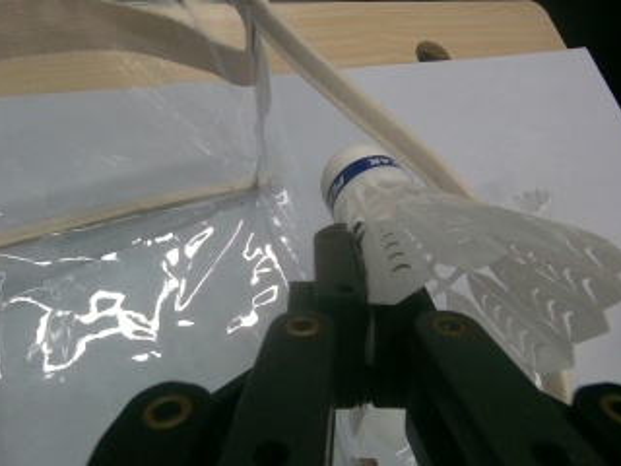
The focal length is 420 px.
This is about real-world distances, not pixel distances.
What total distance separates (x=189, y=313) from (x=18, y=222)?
0.428ft

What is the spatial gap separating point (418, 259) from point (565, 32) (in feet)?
2.558

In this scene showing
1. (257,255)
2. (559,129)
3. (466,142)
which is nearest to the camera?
(257,255)

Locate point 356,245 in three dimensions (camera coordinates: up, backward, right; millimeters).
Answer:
(-3, -107, 12)

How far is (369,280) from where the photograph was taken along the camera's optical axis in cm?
9.2

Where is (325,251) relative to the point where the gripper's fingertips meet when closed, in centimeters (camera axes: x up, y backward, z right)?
(0.3, 1.2, -0.6)

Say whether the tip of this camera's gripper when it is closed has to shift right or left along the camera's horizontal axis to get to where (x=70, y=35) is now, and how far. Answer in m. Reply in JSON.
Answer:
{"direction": "left", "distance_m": 0.115}

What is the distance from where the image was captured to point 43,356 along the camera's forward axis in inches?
10.46

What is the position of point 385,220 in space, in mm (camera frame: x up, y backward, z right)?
(3, -111, 20)

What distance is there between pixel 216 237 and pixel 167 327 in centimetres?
7.4

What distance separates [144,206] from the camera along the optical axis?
0.306 m

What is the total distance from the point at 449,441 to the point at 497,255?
4.9 cm

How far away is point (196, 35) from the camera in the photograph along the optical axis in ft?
0.603

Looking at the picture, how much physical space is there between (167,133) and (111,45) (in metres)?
0.149

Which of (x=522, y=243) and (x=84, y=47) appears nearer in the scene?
(x=522, y=243)

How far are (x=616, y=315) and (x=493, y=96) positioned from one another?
0.271 meters

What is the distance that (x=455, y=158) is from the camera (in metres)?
0.433

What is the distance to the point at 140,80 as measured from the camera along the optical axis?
347mm

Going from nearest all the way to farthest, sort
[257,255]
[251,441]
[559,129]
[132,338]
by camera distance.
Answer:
[251,441], [132,338], [257,255], [559,129]

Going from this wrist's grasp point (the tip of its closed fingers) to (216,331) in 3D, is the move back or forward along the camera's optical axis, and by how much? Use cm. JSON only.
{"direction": "forward", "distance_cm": 18.9}

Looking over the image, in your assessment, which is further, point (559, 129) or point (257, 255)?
point (559, 129)

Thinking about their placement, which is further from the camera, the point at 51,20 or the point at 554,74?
the point at 554,74

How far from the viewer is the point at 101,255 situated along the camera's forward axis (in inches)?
11.56

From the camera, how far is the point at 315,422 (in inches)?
2.04

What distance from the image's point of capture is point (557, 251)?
97mm

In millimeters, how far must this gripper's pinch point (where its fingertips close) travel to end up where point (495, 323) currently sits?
44

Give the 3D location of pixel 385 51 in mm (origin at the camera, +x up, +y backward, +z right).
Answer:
(207, -479, 85)
